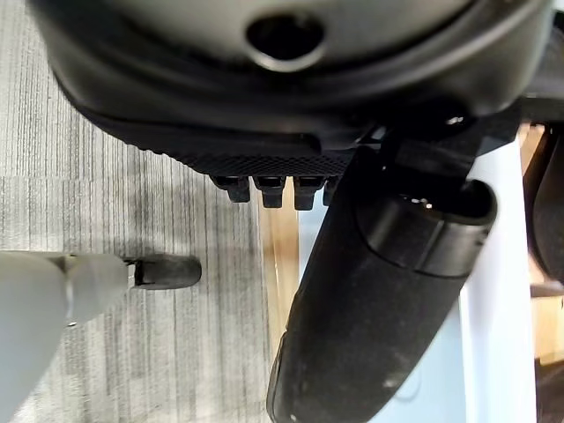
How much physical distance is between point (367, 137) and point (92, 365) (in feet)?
2.126

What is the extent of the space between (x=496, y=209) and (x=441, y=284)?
2.4 cm

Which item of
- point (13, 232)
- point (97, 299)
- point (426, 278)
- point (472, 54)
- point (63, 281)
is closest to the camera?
point (472, 54)

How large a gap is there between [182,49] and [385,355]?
91mm

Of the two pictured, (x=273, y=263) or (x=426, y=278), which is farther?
(x=273, y=263)

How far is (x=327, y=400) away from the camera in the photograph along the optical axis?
8.9 centimetres

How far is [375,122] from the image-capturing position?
6.1 cm

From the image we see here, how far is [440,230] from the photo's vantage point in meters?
0.065

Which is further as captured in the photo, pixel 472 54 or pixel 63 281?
pixel 63 281

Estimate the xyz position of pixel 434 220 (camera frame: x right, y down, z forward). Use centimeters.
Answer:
(3.4, 0.0, 6.5)

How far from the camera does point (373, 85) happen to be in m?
0.053

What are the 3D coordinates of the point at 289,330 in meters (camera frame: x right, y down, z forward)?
(-0.002, 0.041, 0.101)

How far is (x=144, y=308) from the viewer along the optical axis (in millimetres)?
522

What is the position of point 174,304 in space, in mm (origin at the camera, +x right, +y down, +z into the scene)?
(-240, 165, 538)

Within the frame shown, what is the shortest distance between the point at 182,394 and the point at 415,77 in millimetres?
662

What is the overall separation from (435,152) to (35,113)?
70.5cm

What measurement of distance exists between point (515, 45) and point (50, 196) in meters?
0.667

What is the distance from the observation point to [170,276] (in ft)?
1.687

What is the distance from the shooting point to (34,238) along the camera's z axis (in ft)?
1.594

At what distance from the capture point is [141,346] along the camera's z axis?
0.520 metres

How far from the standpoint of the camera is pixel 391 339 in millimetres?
78

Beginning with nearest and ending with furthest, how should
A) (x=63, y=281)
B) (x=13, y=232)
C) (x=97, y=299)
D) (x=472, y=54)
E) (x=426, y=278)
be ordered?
(x=472, y=54) < (x=426, y=278) < (x=63, y=281) < (x=97, y=299) < (x=13, y=232)
